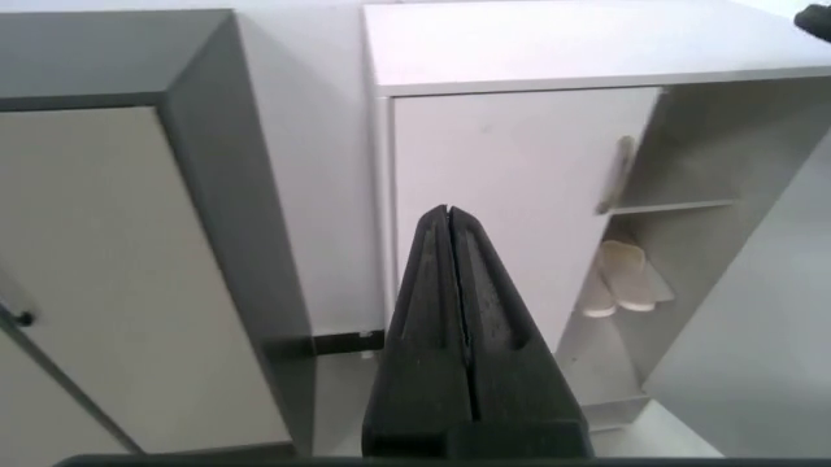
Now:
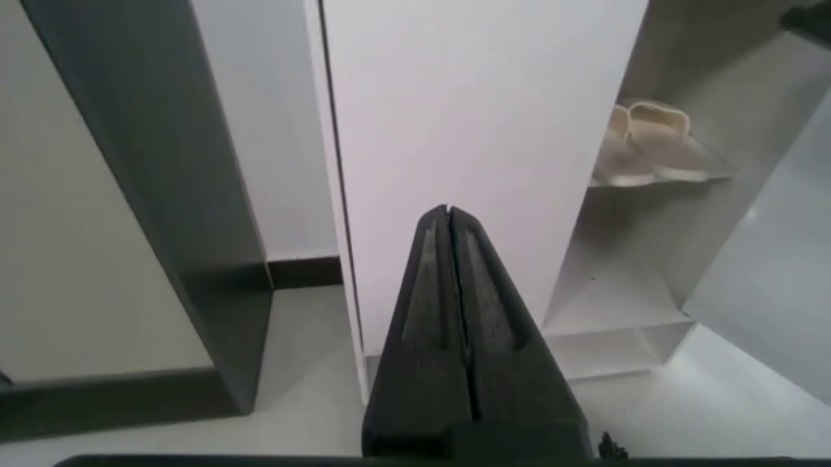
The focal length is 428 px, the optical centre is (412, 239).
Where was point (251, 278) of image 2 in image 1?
[306, 358]
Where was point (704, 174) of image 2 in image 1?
[650, 306]
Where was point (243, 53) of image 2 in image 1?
[309, 204]
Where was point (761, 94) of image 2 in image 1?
[692, 253]
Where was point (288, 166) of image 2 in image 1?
[336, 272]
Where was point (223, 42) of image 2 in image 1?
[295, 197]
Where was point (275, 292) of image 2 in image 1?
[318, 357]
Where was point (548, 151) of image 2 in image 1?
[538, 318]
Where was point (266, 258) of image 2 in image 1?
[313, 333]
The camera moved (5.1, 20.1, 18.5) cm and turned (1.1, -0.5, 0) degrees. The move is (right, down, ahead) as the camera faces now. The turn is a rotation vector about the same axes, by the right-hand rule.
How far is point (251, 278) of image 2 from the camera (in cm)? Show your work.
Match in image 1: (306, 358)
Lens distortion: small
Corrected for the turn = (306, 358) rotated by (-1.1, 0.5, 0) degrees = (309, 367)
Disparity in y = 367 - 278 = 89 px
Pixels from centre = 367 - 239 = 128 px
Depth = (focal length * move down - pixels from centre * move ahead) / disparity = (428 * 20.1 - 128 * 18.5) / 89 = (8602.8 - 2368) / 89 = 6234.8 / 89 = 70.1 cm
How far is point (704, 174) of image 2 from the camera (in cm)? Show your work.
Match in image 1: (650, 306)
Lens distortion: small
Corrected for the turn = (650, 306) rotated by (-1.1, 0.5, 0) degrees = (656, 315)
Disparity in y = 315 - 174 = 141 px
Pixels from centre = 315 - 239 = 76 px
Depth = (focal length * move down - pixels from centre * move ahead) / disparity = (428 * 20.1 - 76 * 18.5) / 141 = (8602.8 - 1406) / 141 = 7196.8 / 141 = 51.0 cm
